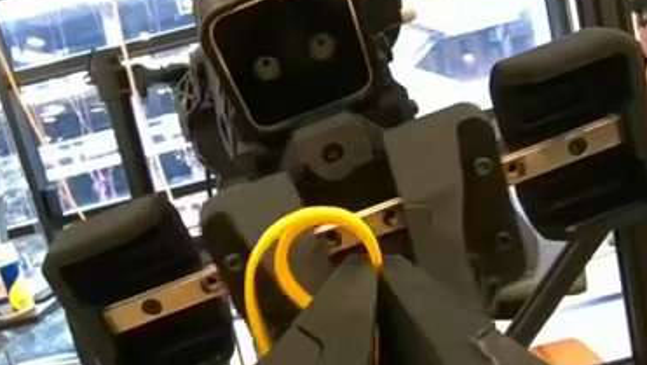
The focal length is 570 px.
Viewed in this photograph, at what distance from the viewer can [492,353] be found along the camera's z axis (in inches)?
2.65

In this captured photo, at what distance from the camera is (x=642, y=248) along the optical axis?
54.2 cm

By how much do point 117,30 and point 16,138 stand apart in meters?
0.816

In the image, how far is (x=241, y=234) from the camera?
6.19 inches

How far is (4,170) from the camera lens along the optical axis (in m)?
3.069

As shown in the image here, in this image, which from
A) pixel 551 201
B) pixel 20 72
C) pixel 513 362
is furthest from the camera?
pixel 20 72

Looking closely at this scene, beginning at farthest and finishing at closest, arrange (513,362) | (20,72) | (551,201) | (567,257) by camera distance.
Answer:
(20,72)
(567,257)
(551,201)
(513,362)

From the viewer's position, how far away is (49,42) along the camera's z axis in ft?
9.521

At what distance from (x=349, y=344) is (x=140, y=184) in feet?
3.535

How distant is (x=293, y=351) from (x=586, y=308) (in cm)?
81.6

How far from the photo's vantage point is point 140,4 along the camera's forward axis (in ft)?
9.386

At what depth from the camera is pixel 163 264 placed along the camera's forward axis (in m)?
0.179

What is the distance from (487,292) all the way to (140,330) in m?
0.111

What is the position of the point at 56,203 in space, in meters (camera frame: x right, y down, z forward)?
(-1.452, 0.114, 3.047)

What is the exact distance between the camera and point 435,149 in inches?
6.22

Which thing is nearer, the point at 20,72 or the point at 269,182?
the point at 269,182

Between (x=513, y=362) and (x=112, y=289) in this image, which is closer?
(x=513, y=362)

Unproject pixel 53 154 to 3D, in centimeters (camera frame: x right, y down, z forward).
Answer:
(-145.5, -15.0, 301.3)

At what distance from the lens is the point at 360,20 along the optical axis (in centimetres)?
17.6

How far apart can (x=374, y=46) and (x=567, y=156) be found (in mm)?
70

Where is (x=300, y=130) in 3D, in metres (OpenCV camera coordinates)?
(-0.007, -0.017, 0.183)

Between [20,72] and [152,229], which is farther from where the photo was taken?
[20,72]

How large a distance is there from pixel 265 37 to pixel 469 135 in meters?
0.068
